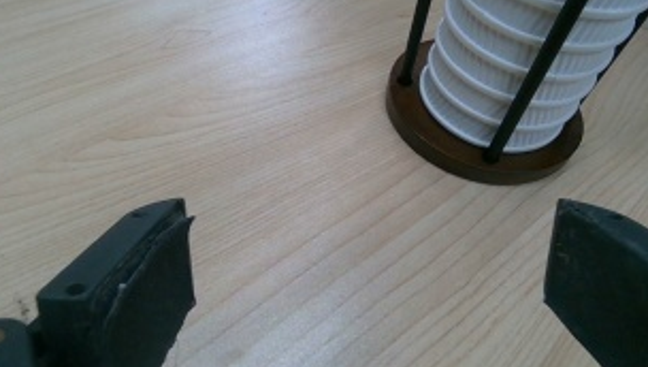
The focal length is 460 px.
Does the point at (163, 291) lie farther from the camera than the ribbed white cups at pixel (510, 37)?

No.

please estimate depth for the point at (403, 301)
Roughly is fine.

Roughly 184 mm.

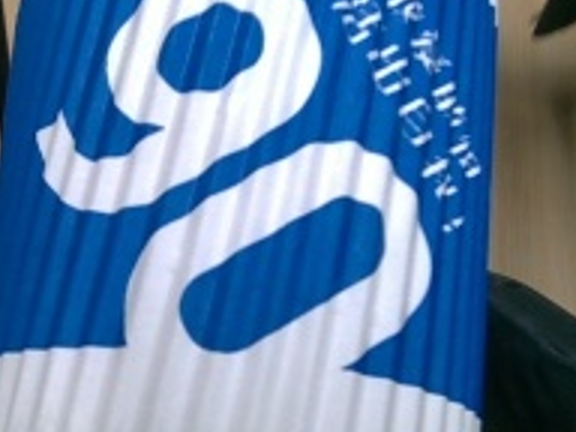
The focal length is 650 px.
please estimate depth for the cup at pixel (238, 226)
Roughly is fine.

Roughly 61 mm.

